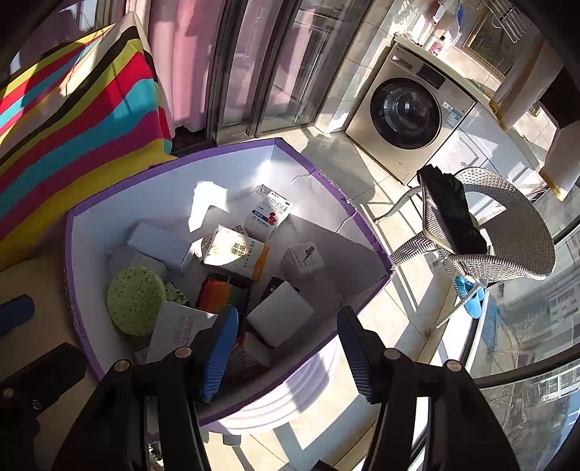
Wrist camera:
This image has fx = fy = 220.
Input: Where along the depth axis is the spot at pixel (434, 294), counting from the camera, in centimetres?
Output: 102.2 cm
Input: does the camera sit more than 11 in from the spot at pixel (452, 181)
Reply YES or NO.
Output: YES
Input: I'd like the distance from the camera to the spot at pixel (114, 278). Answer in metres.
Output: 0.215 m
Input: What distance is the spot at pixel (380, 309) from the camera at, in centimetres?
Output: 89.2 cm
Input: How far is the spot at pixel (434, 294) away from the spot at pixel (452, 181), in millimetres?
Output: 640 mm
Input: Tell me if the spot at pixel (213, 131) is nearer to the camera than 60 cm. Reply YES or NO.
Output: NO
